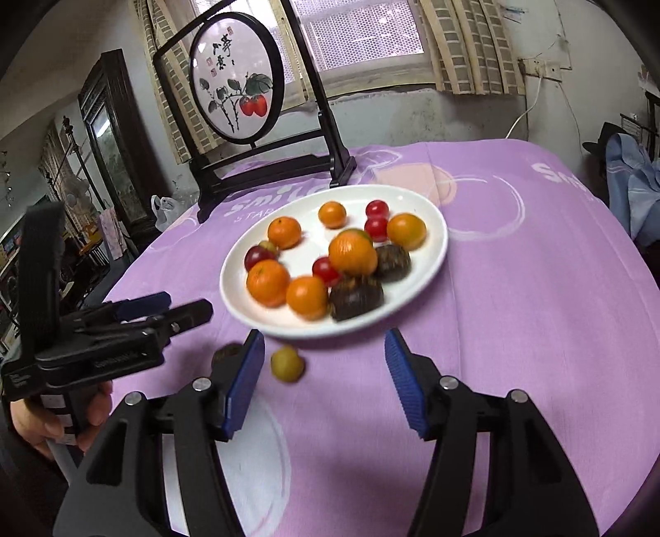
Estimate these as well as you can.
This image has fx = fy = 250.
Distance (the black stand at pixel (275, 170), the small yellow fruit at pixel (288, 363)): 425 millimeters
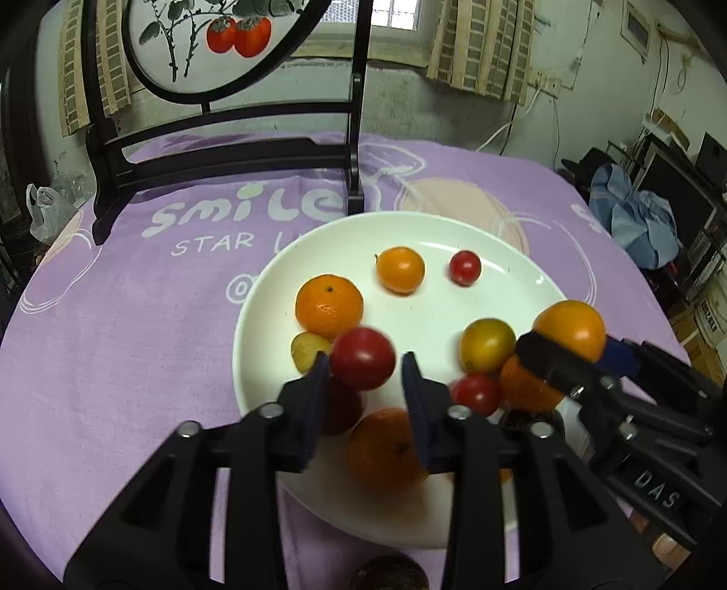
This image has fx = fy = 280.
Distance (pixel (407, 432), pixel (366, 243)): 161 millimeters
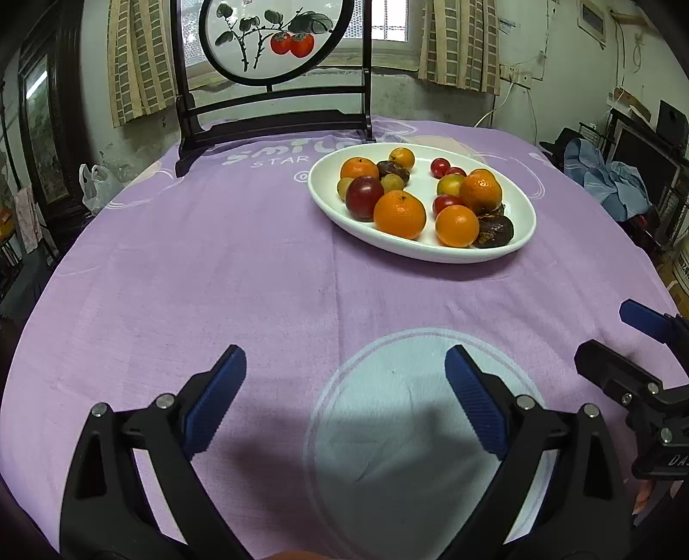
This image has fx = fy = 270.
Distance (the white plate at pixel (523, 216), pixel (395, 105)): 927 millimeters
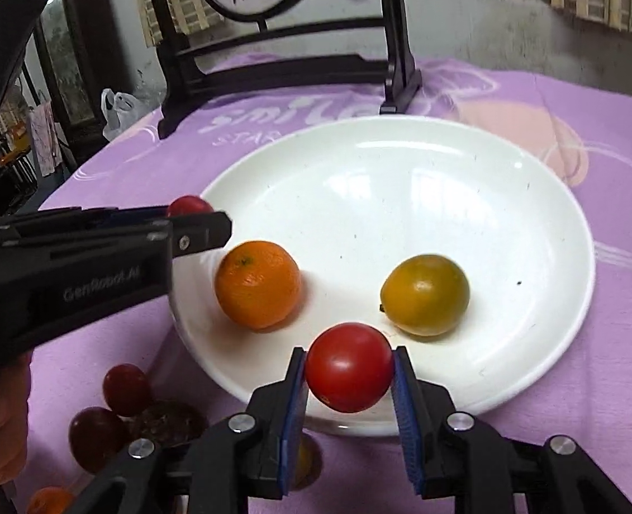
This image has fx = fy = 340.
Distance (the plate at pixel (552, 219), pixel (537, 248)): 23 millimeters
